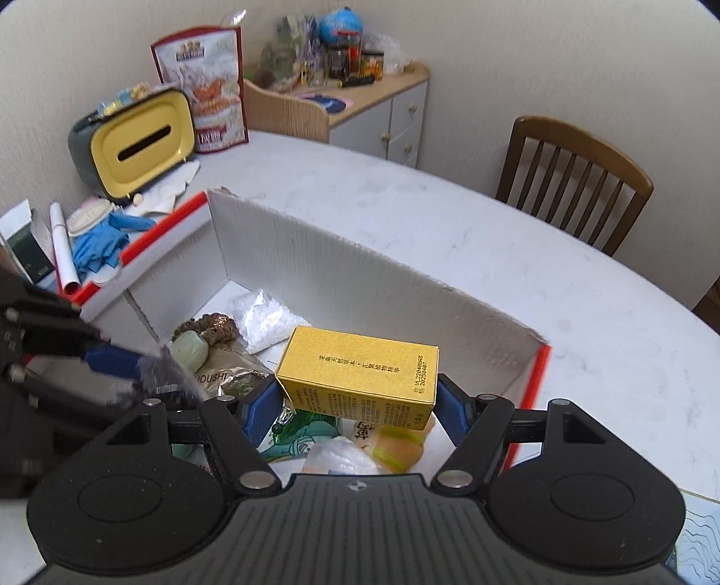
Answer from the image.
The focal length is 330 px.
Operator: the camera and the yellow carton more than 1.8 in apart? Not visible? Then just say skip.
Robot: Yes
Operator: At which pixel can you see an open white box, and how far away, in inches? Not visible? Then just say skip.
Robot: (360, 279), 8.8 in
